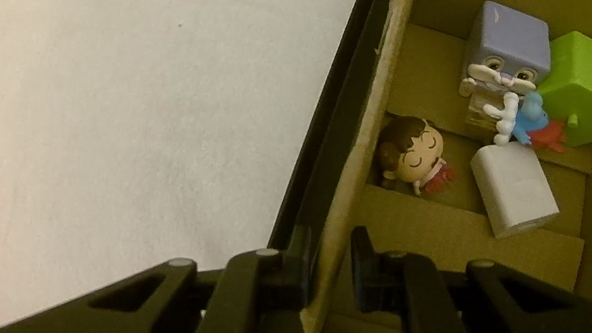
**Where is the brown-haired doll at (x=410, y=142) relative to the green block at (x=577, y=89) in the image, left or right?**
Left.

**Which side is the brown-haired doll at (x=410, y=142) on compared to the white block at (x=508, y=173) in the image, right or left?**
Left.

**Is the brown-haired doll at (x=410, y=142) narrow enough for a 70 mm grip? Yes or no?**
Yes.

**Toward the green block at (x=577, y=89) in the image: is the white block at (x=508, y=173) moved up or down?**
Up.

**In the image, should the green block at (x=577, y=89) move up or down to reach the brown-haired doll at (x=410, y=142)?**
Down.

